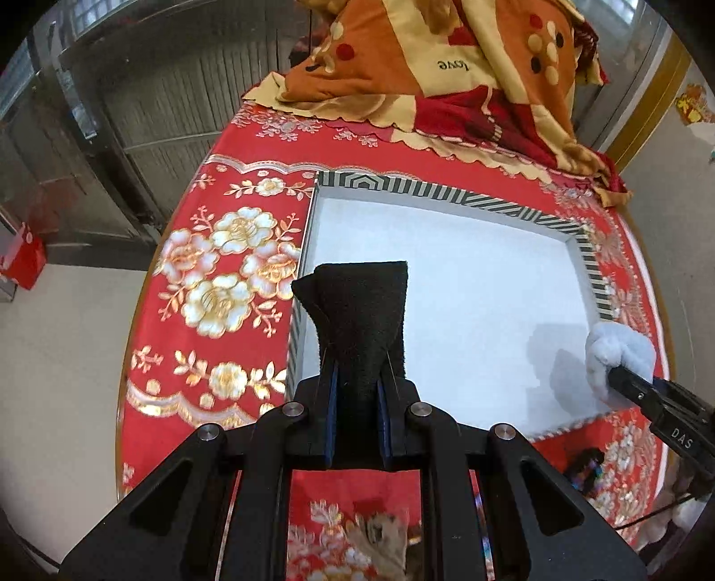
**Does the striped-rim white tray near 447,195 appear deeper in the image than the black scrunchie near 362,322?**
Yep.

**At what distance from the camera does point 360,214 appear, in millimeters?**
Point 360,214 sits about 259 millimeters away.

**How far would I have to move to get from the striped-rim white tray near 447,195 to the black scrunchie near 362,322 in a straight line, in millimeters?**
Roughly 195 millimeters.

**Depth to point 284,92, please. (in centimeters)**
Close to 32.3 centimeters.

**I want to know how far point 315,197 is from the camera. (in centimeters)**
I'd estimate 23.2 centimeters.

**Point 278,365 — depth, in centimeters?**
About 19.9 centimeters.

